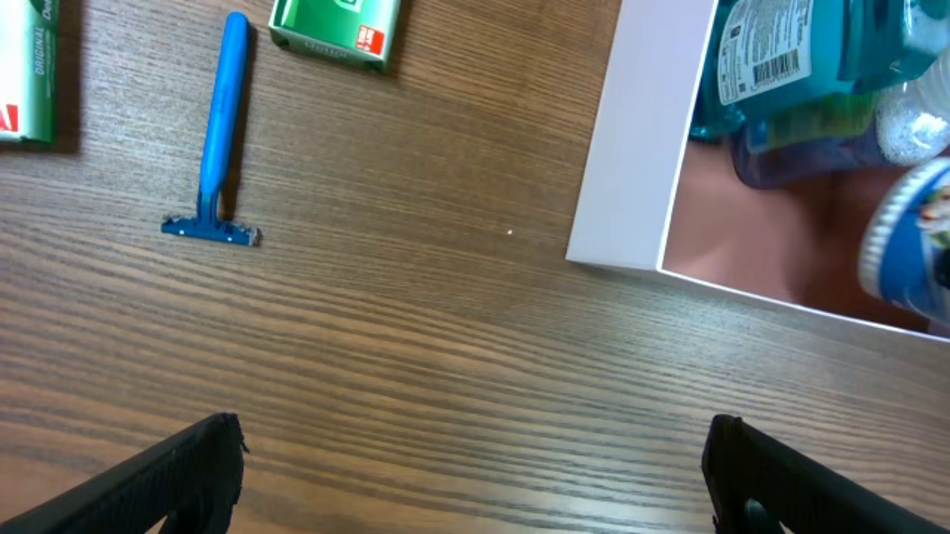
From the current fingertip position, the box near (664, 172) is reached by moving 8.6 centimeters to the right, 1.5 centimeters up and 14.3 centimeters forward.
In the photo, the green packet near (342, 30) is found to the left of the gripper.
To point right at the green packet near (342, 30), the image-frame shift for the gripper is up.
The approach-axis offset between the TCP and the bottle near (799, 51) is 17.1 centimeters.
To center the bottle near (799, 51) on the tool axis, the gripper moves 15.0 centimeters to the right and 6.5 centimeters up.
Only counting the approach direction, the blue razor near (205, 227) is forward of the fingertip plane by 15.2 centimeters.
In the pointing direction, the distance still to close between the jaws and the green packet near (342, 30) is 18.8 centimeters.
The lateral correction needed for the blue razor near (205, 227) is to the left.
